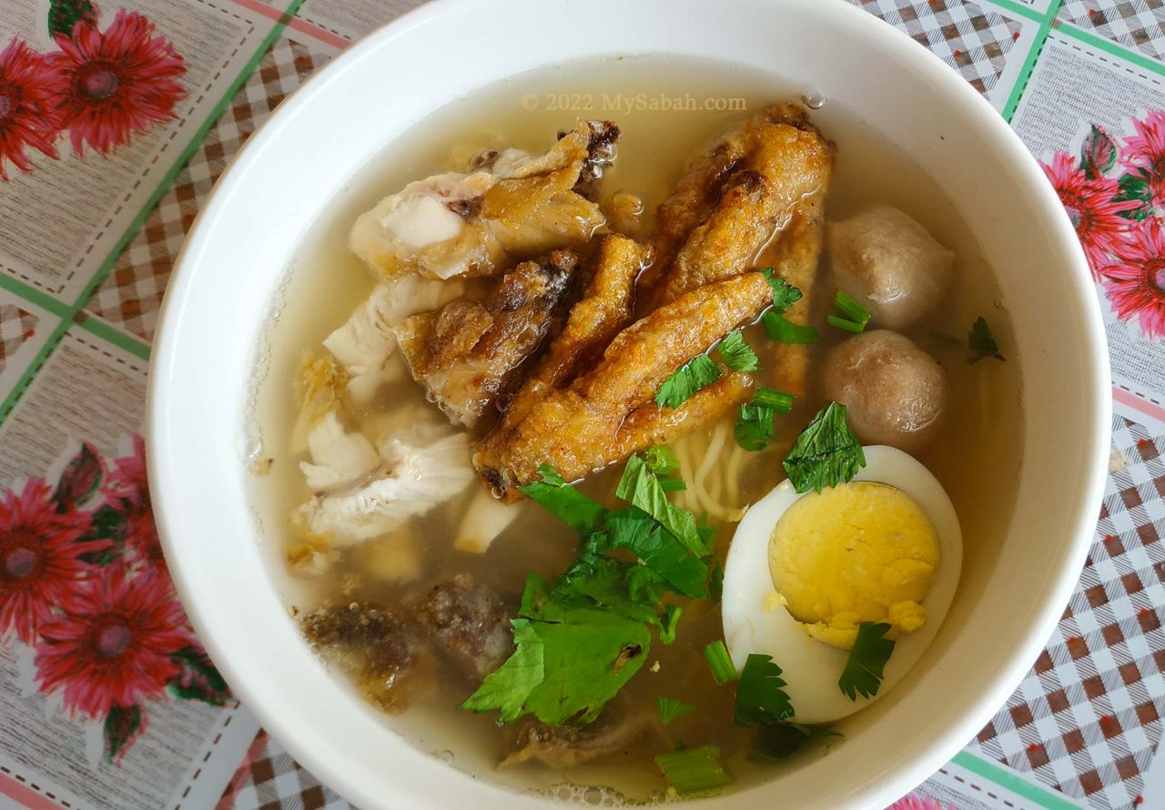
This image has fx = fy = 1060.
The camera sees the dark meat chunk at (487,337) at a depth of 211 mm.
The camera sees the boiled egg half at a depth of 202 mm.
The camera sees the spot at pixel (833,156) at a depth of 225 mm.
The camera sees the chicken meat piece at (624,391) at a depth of 205 mm.
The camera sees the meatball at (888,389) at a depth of 205 mm.
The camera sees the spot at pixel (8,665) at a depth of 210 mm.
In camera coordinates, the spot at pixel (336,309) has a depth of 229 mm.
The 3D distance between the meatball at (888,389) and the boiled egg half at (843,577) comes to 37 mm.
